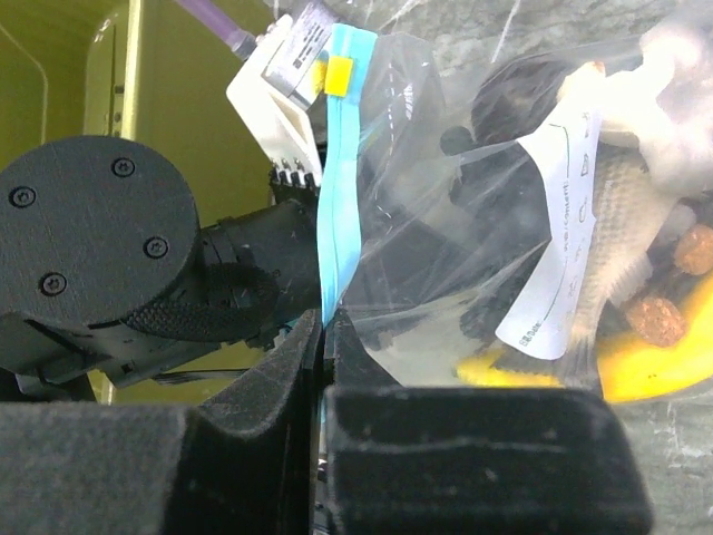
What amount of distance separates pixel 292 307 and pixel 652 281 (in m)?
0.194

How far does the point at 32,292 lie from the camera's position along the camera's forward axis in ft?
0.400

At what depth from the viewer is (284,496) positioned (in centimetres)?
5.9

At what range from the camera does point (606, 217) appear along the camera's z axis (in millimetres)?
269

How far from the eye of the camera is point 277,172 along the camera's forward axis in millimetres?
245

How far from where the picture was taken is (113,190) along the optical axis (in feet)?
0.445

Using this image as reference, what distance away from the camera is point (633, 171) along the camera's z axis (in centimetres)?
27.5

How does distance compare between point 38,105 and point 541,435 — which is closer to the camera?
point 541,435

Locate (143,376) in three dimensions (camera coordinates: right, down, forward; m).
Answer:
(-0.089, 0.045, 0.198)

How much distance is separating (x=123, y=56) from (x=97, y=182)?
39.7 cm

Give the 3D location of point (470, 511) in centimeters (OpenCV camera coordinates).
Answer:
(0.7, 1.5, 3.0)

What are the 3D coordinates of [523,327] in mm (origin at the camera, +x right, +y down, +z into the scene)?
(83, 30, 243)

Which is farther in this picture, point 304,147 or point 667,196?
point 667,196

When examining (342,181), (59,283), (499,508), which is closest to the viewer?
(499,508)

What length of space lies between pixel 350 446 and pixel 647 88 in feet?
1.018

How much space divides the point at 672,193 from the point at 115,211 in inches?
11.07

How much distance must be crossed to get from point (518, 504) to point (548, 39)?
341 mm

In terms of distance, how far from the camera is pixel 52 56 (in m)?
0.450

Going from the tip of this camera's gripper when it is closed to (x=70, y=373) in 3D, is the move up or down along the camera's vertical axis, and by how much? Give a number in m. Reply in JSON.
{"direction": "down", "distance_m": 0.019}

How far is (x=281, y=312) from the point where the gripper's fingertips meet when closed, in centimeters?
7.4

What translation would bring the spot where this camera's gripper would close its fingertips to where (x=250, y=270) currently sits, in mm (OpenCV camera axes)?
(-37, -17, 60)

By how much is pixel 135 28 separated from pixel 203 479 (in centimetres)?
26.6

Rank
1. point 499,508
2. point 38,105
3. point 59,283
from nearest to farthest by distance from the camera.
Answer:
point 499,508, point 59,283, point 38,105

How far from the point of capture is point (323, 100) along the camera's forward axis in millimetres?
201

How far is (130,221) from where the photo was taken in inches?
5.29

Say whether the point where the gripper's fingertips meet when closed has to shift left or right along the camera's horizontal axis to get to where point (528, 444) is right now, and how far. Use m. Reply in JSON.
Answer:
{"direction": "right", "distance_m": 0.020}

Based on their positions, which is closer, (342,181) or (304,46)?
(342,181)
